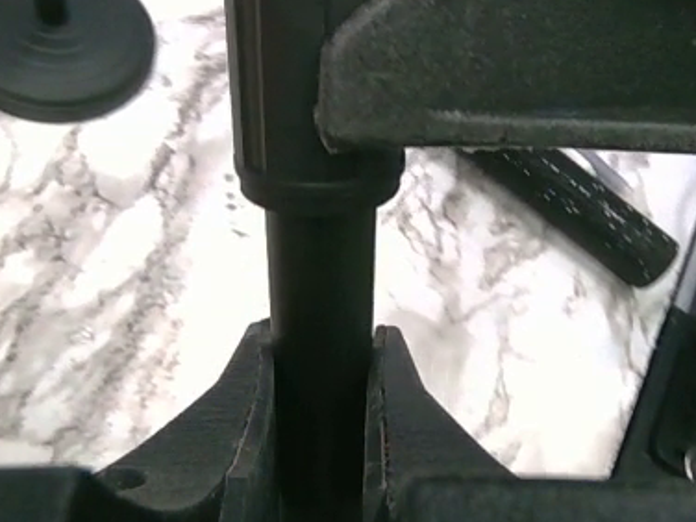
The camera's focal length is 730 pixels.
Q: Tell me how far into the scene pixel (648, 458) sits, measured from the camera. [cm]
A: Pixel (648, 458) sits about 41.5 centimeters away.
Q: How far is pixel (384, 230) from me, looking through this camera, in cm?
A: Roughly 43.3 centimeters from the viewpoint.
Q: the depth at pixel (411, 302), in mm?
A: Estimated at 417 millimeters.
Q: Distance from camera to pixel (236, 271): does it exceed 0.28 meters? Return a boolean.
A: true
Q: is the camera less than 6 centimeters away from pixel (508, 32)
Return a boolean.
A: false
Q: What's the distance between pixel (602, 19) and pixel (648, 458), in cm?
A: 38.6 centimeters
